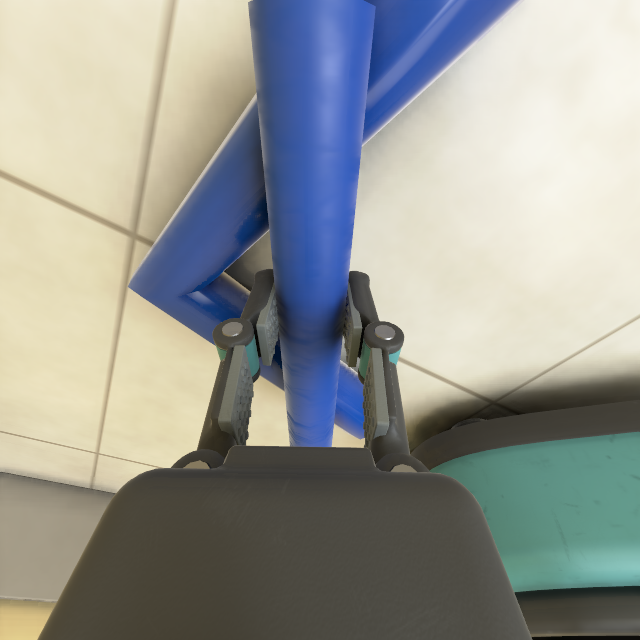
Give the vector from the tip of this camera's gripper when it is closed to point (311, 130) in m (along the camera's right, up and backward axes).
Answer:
(0.002, 0.046, 0.060)

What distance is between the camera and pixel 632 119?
140mm

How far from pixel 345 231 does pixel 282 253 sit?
0.082 feet

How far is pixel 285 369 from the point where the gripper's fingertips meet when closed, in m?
0.041

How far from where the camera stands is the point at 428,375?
267 millimetres

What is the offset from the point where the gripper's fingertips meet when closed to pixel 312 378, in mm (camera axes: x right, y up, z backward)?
(0, -37, -8)

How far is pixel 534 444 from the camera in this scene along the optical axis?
23.6cm

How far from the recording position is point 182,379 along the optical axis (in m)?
0.276

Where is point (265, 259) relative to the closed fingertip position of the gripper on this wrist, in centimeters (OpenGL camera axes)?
(-3.4, 3.6, -5.6)

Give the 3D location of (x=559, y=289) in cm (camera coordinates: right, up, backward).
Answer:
(17.9, 2.3, -20.4)

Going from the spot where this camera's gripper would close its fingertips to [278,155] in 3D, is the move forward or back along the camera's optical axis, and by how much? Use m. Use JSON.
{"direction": "back", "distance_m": 0.053}

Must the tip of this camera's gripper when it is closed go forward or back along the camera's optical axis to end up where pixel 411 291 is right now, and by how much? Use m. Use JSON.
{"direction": "forward", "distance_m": 0.071}

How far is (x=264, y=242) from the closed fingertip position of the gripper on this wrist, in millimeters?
74

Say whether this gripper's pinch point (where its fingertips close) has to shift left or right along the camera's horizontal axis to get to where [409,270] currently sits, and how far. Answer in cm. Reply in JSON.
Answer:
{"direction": "right", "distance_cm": 6.8}

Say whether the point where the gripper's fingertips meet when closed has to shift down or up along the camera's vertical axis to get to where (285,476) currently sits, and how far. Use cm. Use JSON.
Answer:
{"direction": "down", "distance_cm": 3.7}

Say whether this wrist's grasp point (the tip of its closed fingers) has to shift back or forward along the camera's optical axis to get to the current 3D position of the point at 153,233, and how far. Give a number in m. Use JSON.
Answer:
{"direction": "forward", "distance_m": 0.045}

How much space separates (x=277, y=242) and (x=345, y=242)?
0.026 metres

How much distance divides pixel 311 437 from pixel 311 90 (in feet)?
0.578

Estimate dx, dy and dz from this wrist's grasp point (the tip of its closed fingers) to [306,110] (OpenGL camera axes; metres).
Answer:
(0.001, 0.050, 0.062)

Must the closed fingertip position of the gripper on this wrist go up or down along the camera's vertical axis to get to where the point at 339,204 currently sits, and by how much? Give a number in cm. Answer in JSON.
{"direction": "up", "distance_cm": 3.2}
